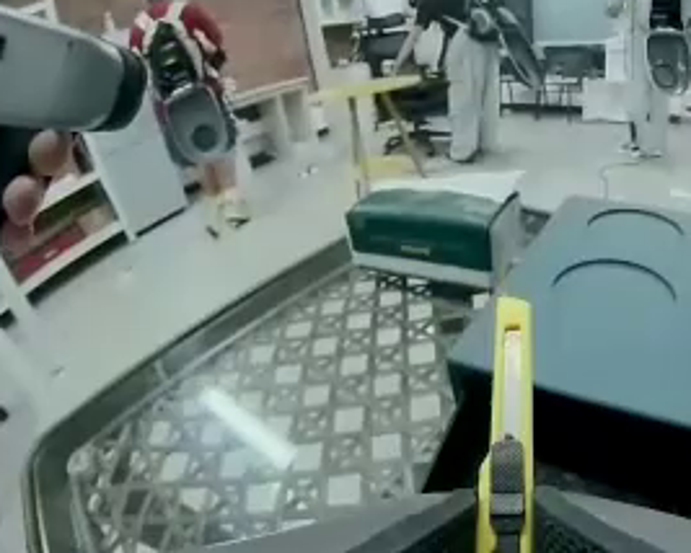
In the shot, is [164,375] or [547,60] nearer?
[164,375]

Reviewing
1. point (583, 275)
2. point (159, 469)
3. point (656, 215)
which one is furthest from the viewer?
point (159, 469)

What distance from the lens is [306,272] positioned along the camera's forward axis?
485mm

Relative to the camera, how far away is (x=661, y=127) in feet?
6.684

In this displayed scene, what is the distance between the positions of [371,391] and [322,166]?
132.03 inches

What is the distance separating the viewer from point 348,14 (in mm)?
4235

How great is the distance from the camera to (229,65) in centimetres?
390.9

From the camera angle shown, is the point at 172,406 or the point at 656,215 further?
the point at 172,406

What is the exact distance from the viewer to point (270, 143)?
414.5cm

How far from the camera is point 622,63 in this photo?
9.077 feet

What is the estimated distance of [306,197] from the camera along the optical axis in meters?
2.895

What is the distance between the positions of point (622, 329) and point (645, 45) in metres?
2.710

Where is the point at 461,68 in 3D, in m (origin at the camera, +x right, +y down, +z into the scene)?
(0.706, -1.447, 2.453)

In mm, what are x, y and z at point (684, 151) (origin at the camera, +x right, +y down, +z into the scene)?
(2424, -1031, 2115)

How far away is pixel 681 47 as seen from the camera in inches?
63.63

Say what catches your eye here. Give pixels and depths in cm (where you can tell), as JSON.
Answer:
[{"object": "tissue box", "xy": [430, 233], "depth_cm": 35.0}, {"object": "slim utility knife", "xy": [503, 399]}]

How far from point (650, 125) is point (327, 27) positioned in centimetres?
360.4

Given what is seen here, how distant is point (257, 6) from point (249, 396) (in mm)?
4686
